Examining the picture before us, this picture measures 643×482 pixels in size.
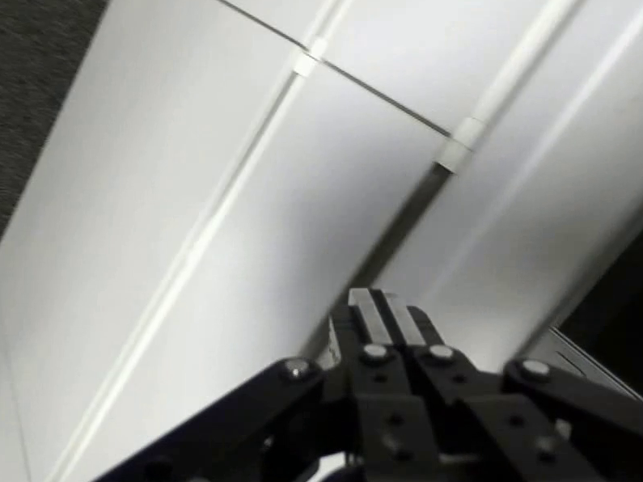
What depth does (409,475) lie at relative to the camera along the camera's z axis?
8.4 centimetres

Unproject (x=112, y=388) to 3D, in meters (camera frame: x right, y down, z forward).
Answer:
(-0.217, 0.153, 0.595)

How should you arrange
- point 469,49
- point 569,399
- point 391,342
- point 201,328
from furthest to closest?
point 201,328 → point 469,49 → point 391,342 → point 569,399

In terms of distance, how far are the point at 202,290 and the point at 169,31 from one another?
0.331 meters

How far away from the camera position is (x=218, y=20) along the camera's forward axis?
605 millimetres

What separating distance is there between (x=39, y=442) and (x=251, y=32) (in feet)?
1.740

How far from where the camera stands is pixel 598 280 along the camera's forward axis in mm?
449

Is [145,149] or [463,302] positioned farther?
[145,149]

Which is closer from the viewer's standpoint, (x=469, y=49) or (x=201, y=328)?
(x=469, y=49)

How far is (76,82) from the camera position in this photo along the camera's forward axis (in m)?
0.862

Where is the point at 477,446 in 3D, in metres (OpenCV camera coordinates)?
(0.026, 0.035, 0.101)

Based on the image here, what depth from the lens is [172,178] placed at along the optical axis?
0.599 m

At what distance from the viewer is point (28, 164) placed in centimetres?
88.9

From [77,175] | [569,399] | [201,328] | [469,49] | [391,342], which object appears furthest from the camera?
[77,175]

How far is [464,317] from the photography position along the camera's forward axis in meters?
0.403

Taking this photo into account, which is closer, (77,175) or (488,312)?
(488,312)

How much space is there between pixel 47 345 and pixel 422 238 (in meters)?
0.550

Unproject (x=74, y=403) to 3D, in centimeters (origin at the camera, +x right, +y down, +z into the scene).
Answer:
(-27.7, 18.2, 64.2)

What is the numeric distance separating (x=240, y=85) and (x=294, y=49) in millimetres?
70

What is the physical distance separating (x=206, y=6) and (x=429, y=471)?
0.626m

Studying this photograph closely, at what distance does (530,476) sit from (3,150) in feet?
3.074

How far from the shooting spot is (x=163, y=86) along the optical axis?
65.6cm

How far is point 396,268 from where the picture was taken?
1.296 ft
